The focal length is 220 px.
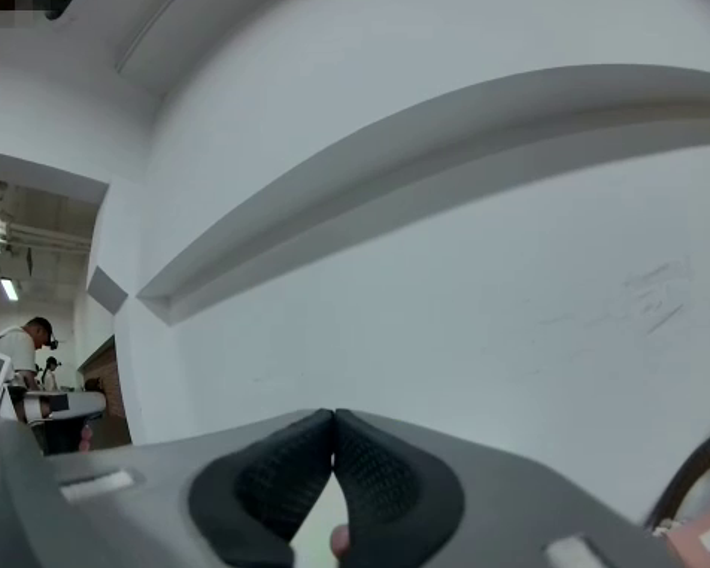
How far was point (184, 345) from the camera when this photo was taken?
0.841 meters

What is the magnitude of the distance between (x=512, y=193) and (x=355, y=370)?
1.843ft

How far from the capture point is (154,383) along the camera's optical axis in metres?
0.744

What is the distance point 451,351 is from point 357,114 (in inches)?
21.31

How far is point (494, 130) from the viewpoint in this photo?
1.552ft

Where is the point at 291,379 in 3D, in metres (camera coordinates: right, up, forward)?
(-0.179, -0.274, 0.595)

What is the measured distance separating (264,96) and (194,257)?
59.5cm

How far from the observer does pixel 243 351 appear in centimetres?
68.5

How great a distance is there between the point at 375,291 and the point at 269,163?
0.413 m

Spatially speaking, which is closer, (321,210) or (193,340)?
(321,210)

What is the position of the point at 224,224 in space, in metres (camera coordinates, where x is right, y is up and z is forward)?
(-0.377, 0.179, 0.587)

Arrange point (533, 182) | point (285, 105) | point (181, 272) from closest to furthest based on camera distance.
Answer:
1. point (533, 182)
2. point (285, 105)
3. point (181, 272)

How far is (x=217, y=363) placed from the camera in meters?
0.733

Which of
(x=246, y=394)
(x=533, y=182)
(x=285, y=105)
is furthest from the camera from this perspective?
(x=246, y=394)

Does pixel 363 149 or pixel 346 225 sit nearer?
pixel 363 149

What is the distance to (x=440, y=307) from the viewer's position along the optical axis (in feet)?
1.582

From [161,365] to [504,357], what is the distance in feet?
4.267

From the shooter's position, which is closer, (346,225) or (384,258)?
(384,258)

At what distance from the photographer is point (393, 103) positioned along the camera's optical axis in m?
0.391

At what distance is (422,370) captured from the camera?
473 mm

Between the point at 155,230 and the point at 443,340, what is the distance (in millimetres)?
1142

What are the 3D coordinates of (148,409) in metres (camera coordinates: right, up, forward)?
(-0.907, -0.550, 0.675)

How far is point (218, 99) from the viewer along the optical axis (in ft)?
2.340
